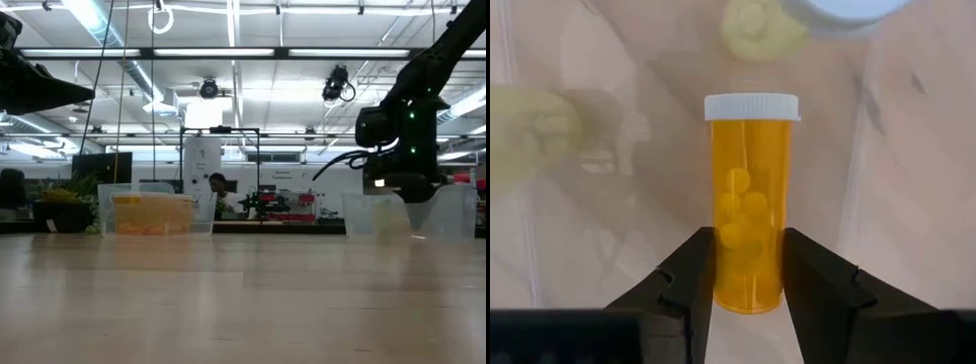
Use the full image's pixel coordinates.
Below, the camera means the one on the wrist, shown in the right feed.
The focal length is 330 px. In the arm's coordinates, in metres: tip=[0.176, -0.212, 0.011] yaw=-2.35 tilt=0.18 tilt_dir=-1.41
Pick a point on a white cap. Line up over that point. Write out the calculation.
White cap: at (751, 106)
Going straight down, the gripper lands at: (751, 239)
Error right in the picture ≈ -0.004 m
Error up in the picture ≈ 0.042 m
Picture right, in the arm's axes = (cos(yaw), sin(yaw)) = (cos(-2.35), sin(-2.35)) = (-0.703, -0.711)
Picture up, in the arm's axes = (-sin(yaw), cos(yaw)) = (0.711, -0.703)
Move = error right × picture right + error up × picture up = -0.004 × (-0.703, -0.711) + 0.042 × (0.711, -0.703) = (0.033, -0.027) m
New position = tip + move = (0.176, -0.212) + (0.033, -0.027) = (0.209, -0.239) m
Distance to move = √(0.033² + (-0.027)²) = 0.043 m
Lined up to begin with (within 0.02 m)? 0.043 ≥ 0.02, so no
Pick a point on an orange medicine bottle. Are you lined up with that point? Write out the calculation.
Orange medicine bottle: at (749, 203)
Going straight down, the gripper lands at: (751, 239)
Error right in the picture ≈ -0.003 m
Error up in the picture ≈ 0.016 m
Picture right, in the arm's axes = (cos(yaw), sin(yaw)) = (cos(-2.35), sin(-2.35)) = (-0.703, -0.711)
Picture up, in the arm's axes = (-sin(yaw), cos(yaw)) = (0.711, -0.703)
Move = error right × picture right + error up × picture up = -0.003 × (-0.703, -0.711) + 0.016 × (0.711, -0.703) = (0.013, -0.009) m
New position = tip + move = (0.176, -0.212) + (0.013, -0.009) = (0.189, -0.221) m
Distance to move = √(0.013² + (-0.009)²) = 0.016 m
Lined up (within 0.02 m)? 0.016 < 0.02, so yes
